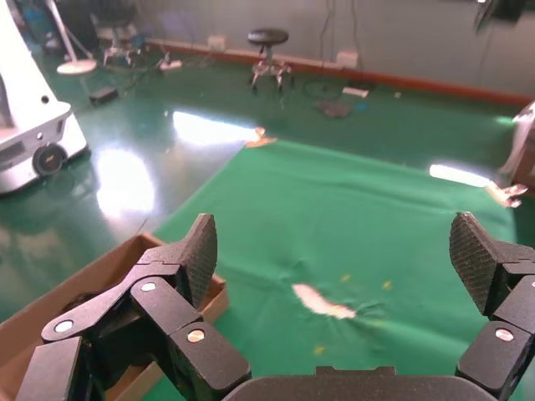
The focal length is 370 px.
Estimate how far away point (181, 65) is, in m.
3.51
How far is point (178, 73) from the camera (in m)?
3.35
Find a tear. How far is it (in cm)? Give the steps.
Location: (309, 296)
Edge pixels: (292, 288), (345, 318)
Size in pixels = √((345 - 292)² + (318 - 288)²) = 61 px
True size ≈ 8.9 cm
Depth = focal length · true size / size in pixels = 370 · 8.9 / 61 = 54.0 cm
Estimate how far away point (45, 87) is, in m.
2.03
